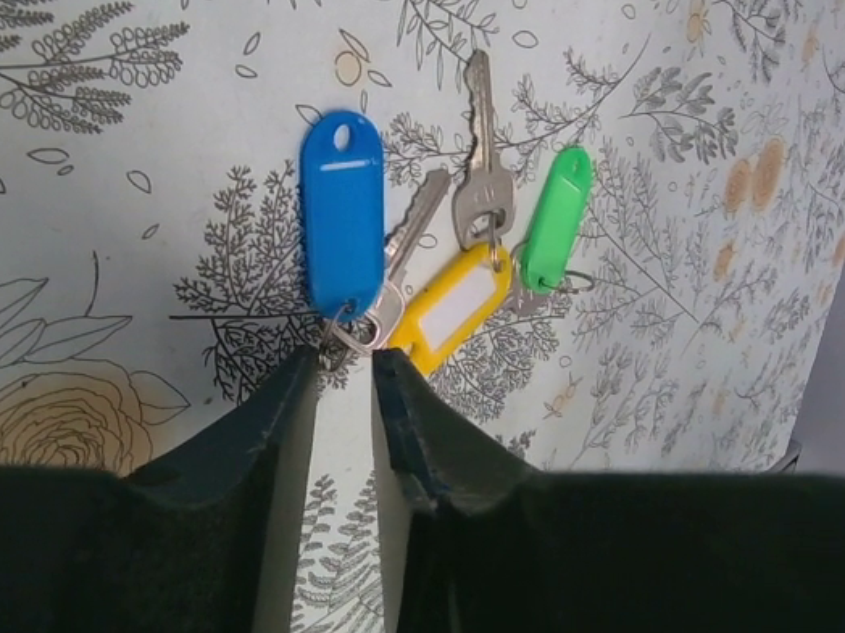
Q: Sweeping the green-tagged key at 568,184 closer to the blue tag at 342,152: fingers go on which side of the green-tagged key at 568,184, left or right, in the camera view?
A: right
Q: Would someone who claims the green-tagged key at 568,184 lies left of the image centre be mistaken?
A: yes
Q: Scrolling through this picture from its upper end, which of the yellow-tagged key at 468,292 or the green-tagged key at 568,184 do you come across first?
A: the green-tagged key
